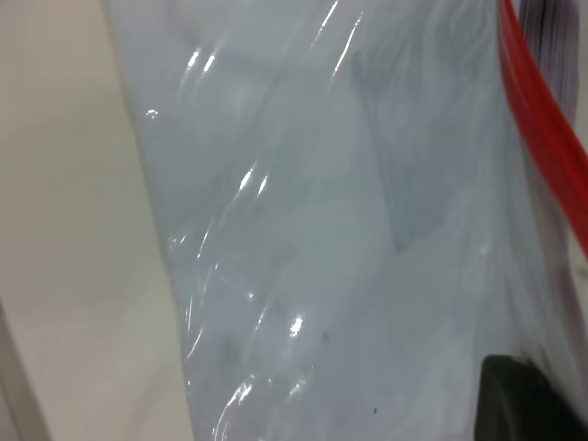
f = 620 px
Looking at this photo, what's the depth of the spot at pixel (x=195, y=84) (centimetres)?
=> 31.1
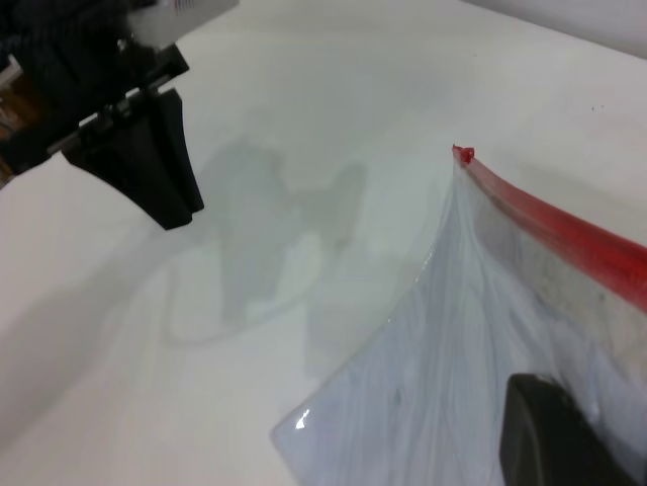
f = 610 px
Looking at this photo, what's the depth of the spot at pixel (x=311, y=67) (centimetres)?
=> 60.8
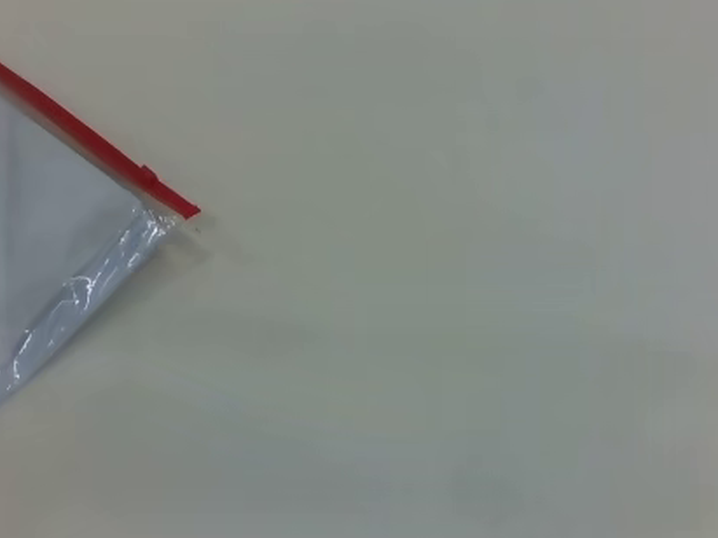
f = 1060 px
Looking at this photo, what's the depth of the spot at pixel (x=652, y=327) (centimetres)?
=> 55.7
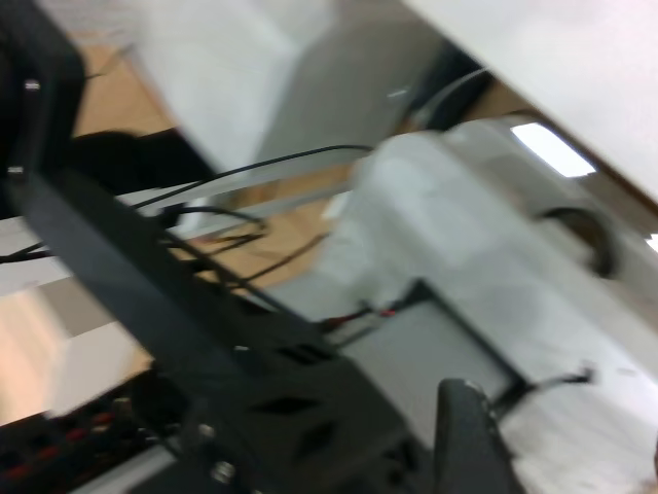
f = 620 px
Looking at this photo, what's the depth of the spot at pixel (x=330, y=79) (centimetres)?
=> 92.0
